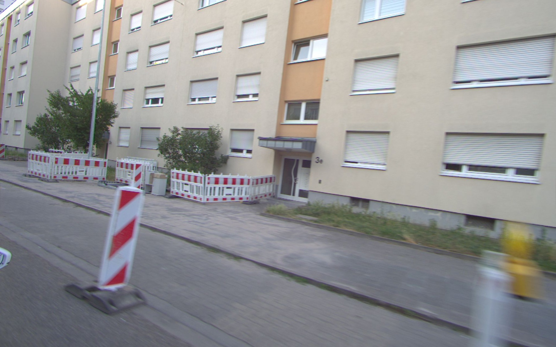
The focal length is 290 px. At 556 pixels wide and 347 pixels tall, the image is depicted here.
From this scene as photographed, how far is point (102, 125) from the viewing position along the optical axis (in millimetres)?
17695

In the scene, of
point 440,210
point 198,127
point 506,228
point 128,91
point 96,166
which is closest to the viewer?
point 506,228

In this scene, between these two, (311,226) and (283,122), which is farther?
(283,122)

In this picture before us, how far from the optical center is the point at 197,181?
34.1ft

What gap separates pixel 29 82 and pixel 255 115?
25.8m

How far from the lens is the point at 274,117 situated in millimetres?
13489

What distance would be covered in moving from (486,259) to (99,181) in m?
15.5

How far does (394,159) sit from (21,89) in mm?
34636

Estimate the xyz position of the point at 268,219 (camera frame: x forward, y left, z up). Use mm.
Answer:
(8971, 350, -1139)

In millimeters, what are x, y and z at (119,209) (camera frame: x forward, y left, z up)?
(7785, 4351, -734)

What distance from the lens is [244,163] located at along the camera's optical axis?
47.4ft

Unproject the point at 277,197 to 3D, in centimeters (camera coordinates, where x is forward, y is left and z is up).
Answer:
(1388, 10, -78)

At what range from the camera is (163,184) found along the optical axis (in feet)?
38.2

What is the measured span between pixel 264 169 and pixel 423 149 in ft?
22.5

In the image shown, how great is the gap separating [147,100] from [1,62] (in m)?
26.2

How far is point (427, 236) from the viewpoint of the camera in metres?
7.76

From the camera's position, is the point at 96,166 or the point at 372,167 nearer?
the point at 372,167

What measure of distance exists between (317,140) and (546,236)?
7836mm

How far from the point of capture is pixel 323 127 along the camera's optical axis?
39.5 ft

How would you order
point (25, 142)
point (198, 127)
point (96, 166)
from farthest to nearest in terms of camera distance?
point (25, 142)
point (198, 127)
point (96, 166)

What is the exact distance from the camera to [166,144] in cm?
1363

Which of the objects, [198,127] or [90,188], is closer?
[90,188]

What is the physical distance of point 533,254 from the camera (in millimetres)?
6781
